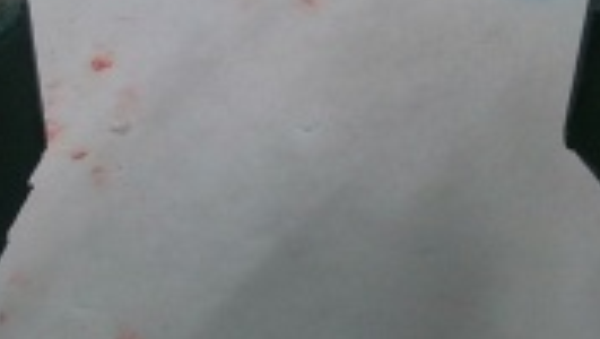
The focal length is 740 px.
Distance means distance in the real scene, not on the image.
The distance of pixel <293, 76> from pixel <293, 35> is about 10 mm.
Measured from the camera, pixel <120, 11> sits behind pixel <523, 86> by 23 mm.
From where the picture was taken, pixel <381, 215> is about 129 mm away.
The camera's distance to pixel <157, 279> comes out to 131 mm.
The camera sees pixel <293, 35> at a depth of 147 mm.
From where the picture was taken, pixel <544, 157> is about 128 mm away.
The depth of pixel <293, 76> is 143 mm.
The estimated distance from pixel <120, 11> to pixel <157, 279> is 61 mm.
